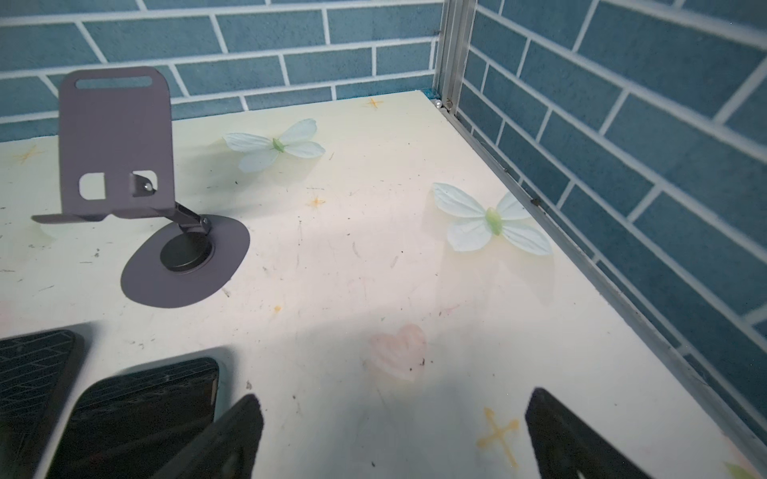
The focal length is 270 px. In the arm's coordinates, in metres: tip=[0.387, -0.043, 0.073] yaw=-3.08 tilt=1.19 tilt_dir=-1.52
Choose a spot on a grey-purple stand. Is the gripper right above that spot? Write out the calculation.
Grey-purple stand: at (116, 135)
Spot straight below the gripper: (386, 437)
Offset right in the image ≈ -0.159 m
Offset up in the image ≈ 0.122 m
Image right, in the arm's axes = (cos(yaw), sin(yaw)) = (cos(-3.08), sin(-3.08)) = (-0.998, -0.062)
Image up, in the arm's axes = (-sin(yaw), cos(yaw)) = (0.062, -0.998)
Move = offset right · image right + offset up · image up = -0.159 · (-0.998, -0.062) + 0.122 · (0.062, -0.998) = (0.166, -0.112) m
Goal = tip + move = (0.387, -0.043) + (0.166, -0.112) = (0.553, -0.155) m
Length of the move = √(0.166² + (-0.112)²) = 0.200 m
Lined up (within 0.02 m)? 0.200 ≥ 0.02, so no
